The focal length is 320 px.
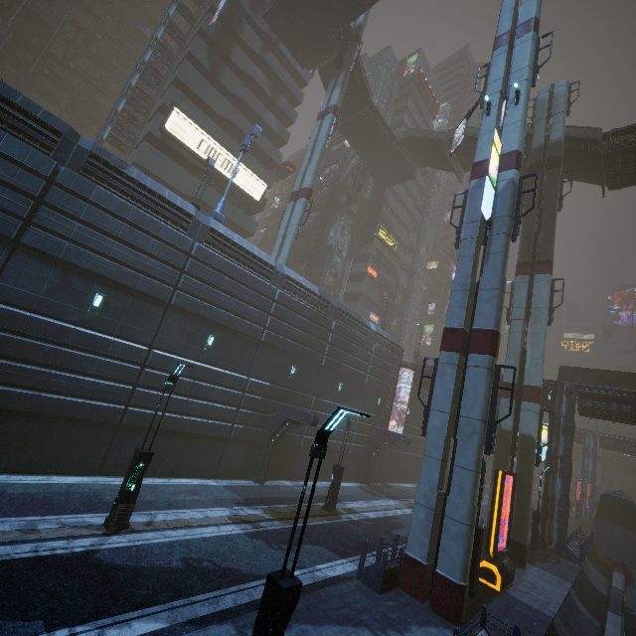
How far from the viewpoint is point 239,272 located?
18.9 meters

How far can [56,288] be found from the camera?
42.7 ft

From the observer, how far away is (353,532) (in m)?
16.0

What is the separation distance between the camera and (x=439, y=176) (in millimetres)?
67625

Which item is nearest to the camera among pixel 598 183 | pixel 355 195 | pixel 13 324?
pixel 13 324

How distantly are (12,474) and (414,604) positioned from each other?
15.5 meters

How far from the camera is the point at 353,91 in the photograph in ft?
118

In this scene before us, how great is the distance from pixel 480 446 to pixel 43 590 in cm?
1316

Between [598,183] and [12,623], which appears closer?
[12,623]

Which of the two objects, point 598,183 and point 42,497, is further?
point 598,183

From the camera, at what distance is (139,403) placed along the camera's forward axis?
15125 mm

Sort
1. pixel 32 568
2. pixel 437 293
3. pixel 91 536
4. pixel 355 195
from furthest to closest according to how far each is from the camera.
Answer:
pixel 437 293 > pixel 355 195 > pixel 91 536 > pixel 32 568

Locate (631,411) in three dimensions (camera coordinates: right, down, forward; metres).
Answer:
(21.92, 6.57, 22.23)

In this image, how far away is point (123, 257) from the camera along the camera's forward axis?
47.8ft

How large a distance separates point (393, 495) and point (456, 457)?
17.5 m

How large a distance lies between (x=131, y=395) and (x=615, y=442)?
58416mm

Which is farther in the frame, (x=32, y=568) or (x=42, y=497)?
(x=42, y=497)

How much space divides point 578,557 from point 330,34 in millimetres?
49579

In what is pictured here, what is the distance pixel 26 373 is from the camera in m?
12.3

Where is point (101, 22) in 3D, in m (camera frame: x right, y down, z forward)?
(-31.56, -43.17, 46.44)

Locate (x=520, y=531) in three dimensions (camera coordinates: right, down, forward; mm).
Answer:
(11566, 12191, 18188)

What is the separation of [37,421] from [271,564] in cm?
1068

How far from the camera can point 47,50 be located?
42.2 meters
